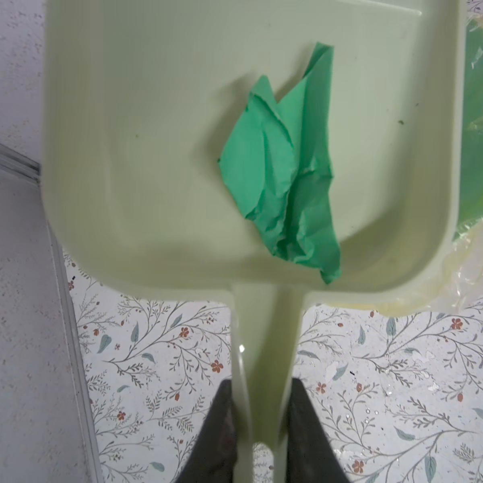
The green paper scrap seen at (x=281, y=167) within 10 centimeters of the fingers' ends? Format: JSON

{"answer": true}

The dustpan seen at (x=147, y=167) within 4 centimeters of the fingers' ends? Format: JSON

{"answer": false}

